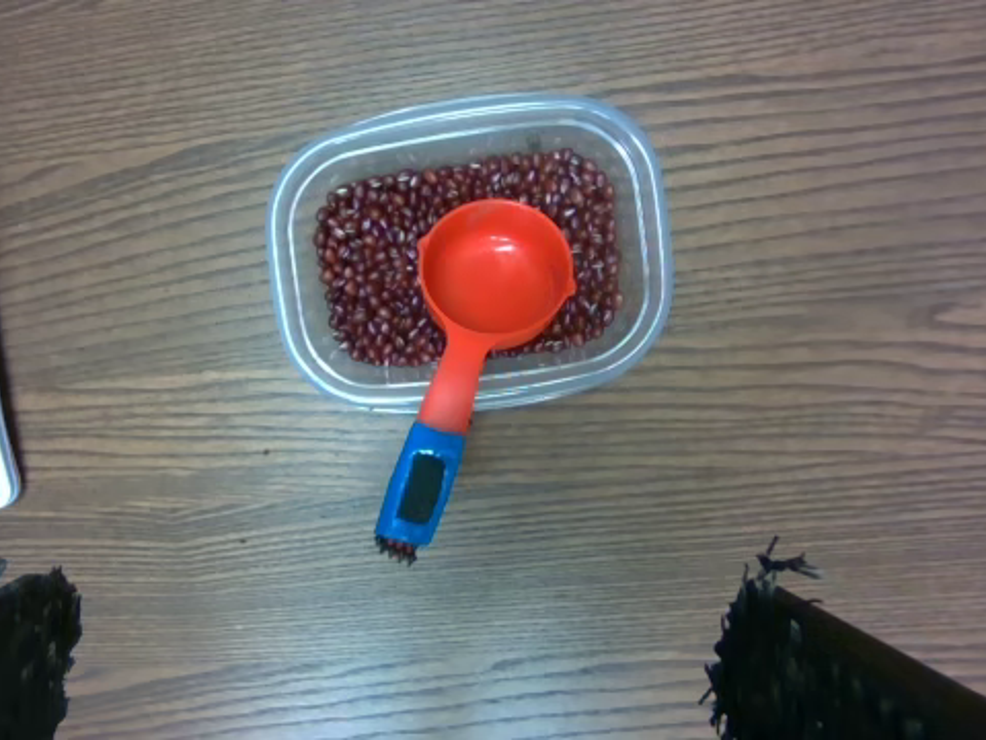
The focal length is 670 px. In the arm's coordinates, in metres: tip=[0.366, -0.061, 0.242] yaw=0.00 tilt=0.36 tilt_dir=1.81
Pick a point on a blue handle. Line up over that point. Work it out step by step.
Blue handle: pixel (420, 486)
Going straight down, the gripper lands at: (448, 423)
Gap right in the image ≈ -0.010 m
Gap up in the image ≈ -0.023 m
Image right, in the arm's axes = (cos(yaw), sin(yaw)) = (cos(0.00), sin(0.00)) = (1.000, 0.000)
Image up, in the arm's axes = (-sin(yaw), cos(yaw)) = (0.000, 1.000)
Move = gap right × image right + gap up × image up = -0.010 × (1.000, 0.000) + (-0.023) × (0.000, 1.000) = (-0.010, -0.023) m
New position = tip + move = (0.366, -0.061) + (-0.010, -0.023) = (0.356, -0.084) m
Distance to move = √((-0.010)² + (-0.023)²) = 0.025 m
Lined up before the move (within 0.02 m)? 0.025 ≥ 0.02, so no
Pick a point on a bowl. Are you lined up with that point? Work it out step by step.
Bowl: pixel (438, 134)
Going straight down, the gripper lands at: (448, 423)
Gap right in the image ≈ -0.005 m
Gap up in the image ≈ 0.115 m
Image right, in the arm's axes = (cos(yaw), sin(yaw)) = (cos(0.00), sin(0.00)) = (1.000, 0.000)
Image up, in the arm's axes = (-sin(yaw), cos(yaw)) = (0.000, 1.000)
Move = gap right × image right + gap up × image up = -0.005 × (1.000, 0.000) + 0.115 × (0.000, 1.000) = (-0.005, 0.115) m
New position = tip + move = (0.366, -0.061) + (-0.005, 0.115) = (0.361, 0.054) m
Distance to move = √((-0.005)² + 0.115²) = 0.115 m
Lined up (within 0.02 m)? 0.115 ≥ 0.02, so no
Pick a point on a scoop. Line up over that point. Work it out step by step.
Scoop: pixel (498, 257)
Going straight down, the gripper lands at: (448, 423)
Gap right in the image ≈ 0.020 m
Gap up in the image ≈ 0.066 m
Image right, in the arm's axes = (cos(yaw), sin(yaw)) = (cos(0.00), sin(0.00)) = (1.000, 0.000)
Image up, in the arm's axes = (-sin(yaw), cos(yaw)) = (0.000, 1.000)
Move = gap right × image right + gap up × image up = 0.020 × (1.000, 0.000) + 0.066 × (0.000, 1.000) = (0.020, 0.066) m
New position = tip + move = (0.366, -0.061) + (0.020, 0.066) = (0.386, 0.005) m
Distance to move = √(0.020² + 0.066²) = 0.069 m
Lined up before the move (within 0.02 m)? 0.069 ≥ 0.02, so no
